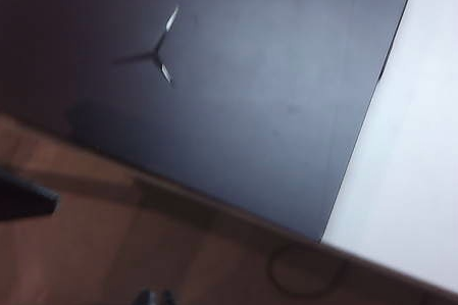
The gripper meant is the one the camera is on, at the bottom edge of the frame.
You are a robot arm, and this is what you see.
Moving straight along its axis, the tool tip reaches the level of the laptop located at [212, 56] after 30 centimetres.
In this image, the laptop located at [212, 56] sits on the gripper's right.
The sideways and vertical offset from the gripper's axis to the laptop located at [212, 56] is 2 centimetres right and 8 centimetres down.
